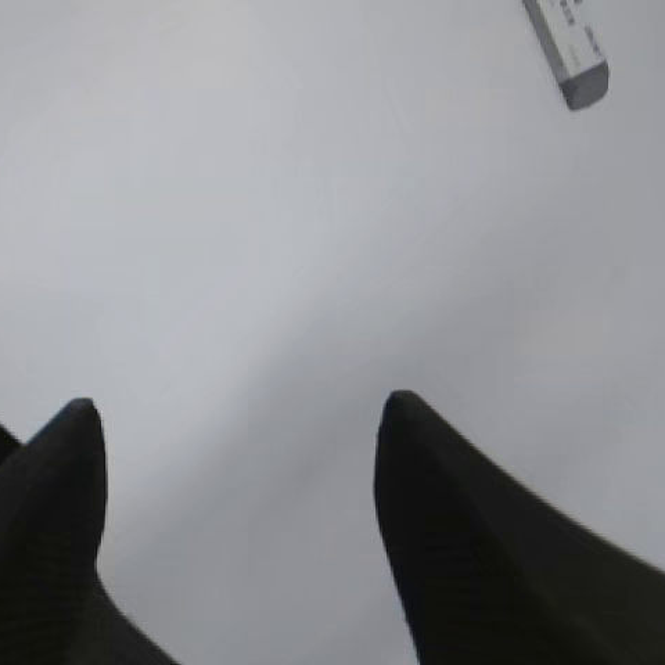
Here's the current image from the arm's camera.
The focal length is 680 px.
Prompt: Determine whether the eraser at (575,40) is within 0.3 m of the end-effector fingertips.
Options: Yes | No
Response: Yes

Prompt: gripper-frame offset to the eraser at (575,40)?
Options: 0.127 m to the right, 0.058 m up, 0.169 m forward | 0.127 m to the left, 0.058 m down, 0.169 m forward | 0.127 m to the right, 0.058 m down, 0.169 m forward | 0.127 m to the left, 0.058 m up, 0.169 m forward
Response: 0.127 m to the right, 0.058 m up, 0.169 m forward

